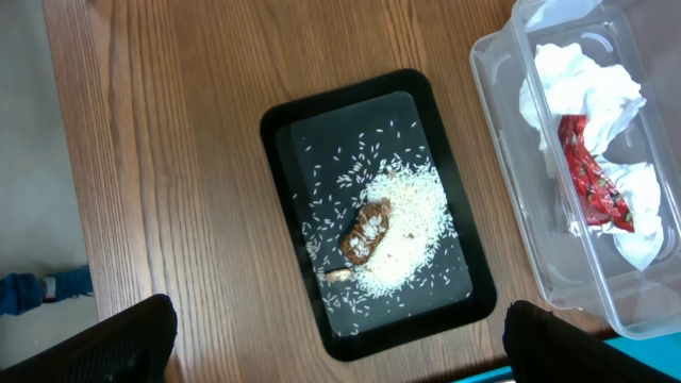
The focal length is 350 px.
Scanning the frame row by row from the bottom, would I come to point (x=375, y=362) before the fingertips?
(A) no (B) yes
(B)
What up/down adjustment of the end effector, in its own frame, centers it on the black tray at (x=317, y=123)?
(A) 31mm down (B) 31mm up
(A)
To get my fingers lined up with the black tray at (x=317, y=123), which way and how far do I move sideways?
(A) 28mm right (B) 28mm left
(B)
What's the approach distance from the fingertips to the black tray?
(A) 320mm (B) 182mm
(A)
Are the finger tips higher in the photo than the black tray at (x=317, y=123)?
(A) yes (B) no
(B)
